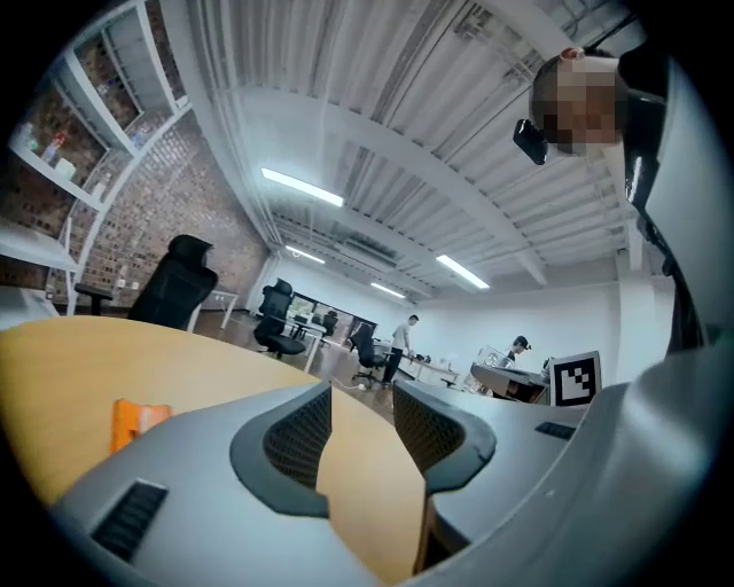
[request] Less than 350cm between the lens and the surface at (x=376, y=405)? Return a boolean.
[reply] true
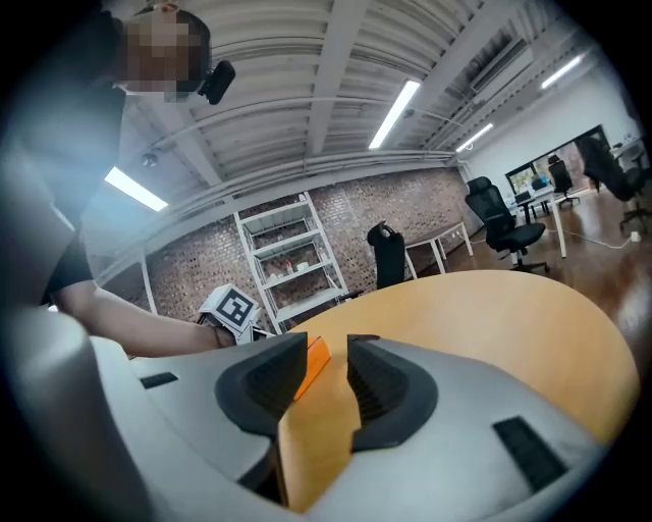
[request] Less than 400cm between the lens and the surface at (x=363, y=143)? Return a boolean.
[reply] true
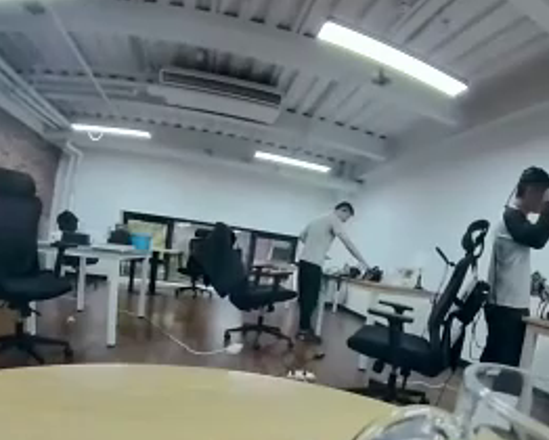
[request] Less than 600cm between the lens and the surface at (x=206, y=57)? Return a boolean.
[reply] true
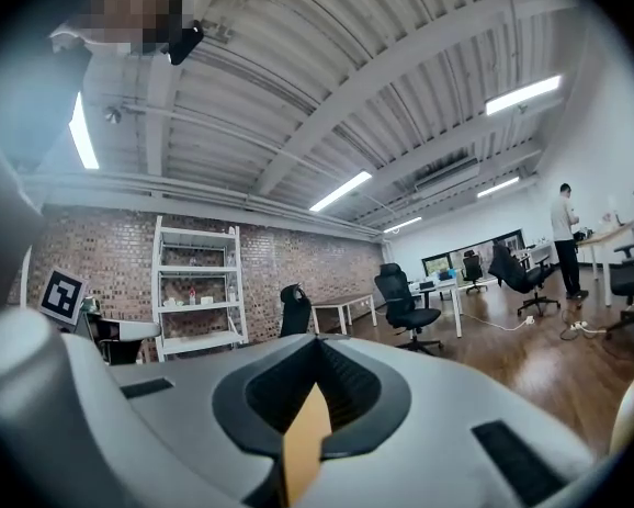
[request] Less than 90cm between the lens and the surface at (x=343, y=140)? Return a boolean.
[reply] false
